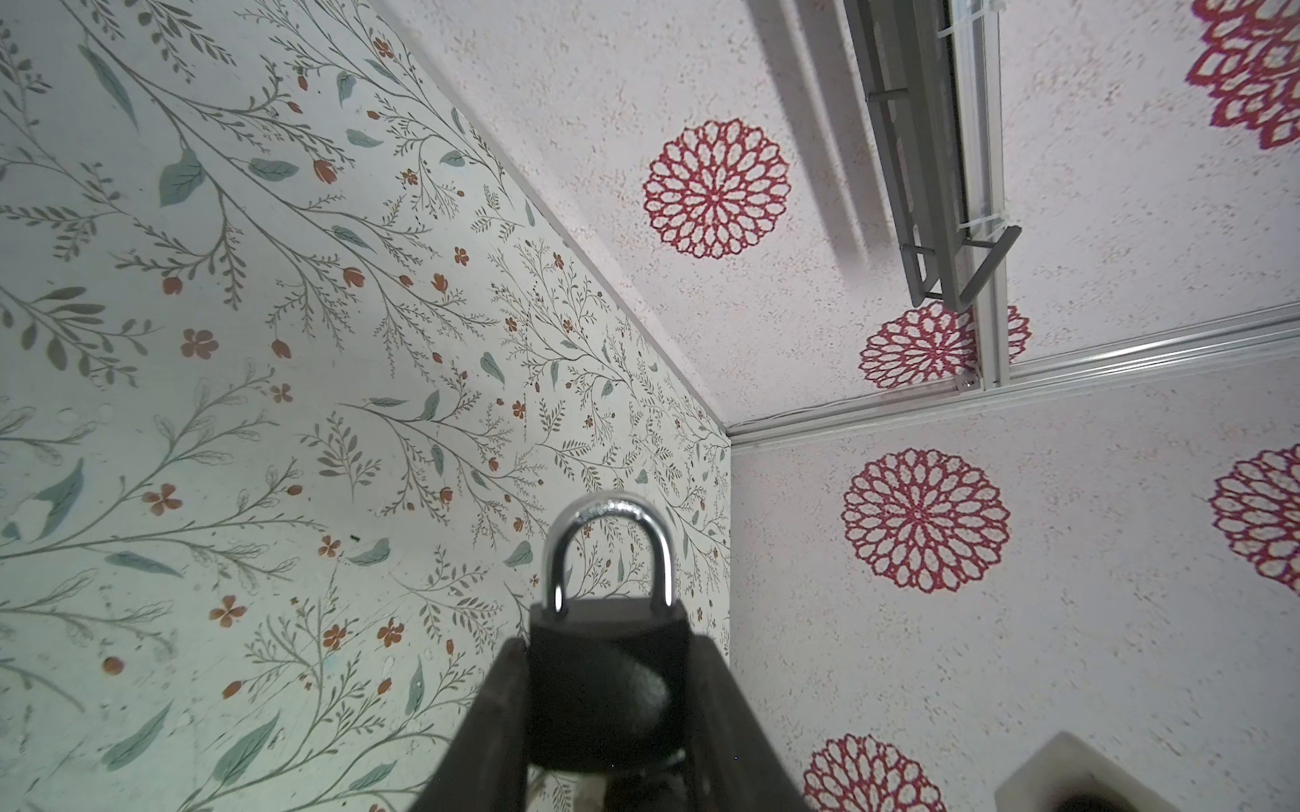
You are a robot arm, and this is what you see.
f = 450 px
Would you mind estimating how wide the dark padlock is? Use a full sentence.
The estimated width of the dark padlock is 3.1 cm.
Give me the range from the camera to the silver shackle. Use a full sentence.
From where the picture was taken, the silver shackle is about 9.2 cm away.
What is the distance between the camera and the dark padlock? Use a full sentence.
The dark padlock has a depth from the camera of 8.5 cm.
